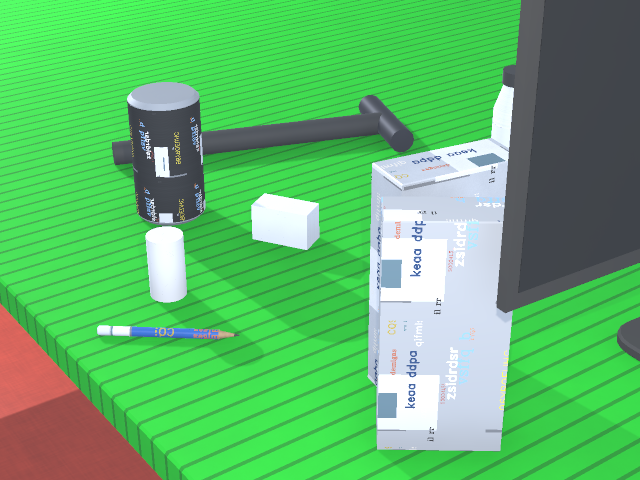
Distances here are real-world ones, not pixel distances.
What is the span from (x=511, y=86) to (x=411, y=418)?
42.1cm

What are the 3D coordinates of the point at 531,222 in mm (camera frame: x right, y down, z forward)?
(121, -10, 646)

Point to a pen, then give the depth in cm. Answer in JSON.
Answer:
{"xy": [163, 332], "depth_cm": 88.7}

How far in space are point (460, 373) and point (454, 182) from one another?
0.126 metres

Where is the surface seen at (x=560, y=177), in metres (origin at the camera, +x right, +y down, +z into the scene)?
(0.138, -0.036, 0.644)

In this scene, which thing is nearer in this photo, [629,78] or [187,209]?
[629,78]

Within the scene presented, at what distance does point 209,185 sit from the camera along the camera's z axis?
1144mm

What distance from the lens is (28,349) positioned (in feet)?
6.878

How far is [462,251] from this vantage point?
27.26 inches

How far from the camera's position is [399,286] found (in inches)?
27.77

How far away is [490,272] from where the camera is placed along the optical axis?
69.9 cm

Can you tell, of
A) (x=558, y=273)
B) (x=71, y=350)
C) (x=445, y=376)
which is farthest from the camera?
(x=71, y=350)

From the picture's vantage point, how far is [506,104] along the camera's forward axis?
106.5cm

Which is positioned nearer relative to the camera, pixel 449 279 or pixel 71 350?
pixel 449 279

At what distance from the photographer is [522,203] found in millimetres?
636

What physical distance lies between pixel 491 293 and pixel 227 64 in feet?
2.776

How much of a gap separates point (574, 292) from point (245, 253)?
0.291 meters

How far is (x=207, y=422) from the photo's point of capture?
79.4 centimetres

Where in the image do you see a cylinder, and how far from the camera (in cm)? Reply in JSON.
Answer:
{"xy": [166, 264], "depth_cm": 92.3}
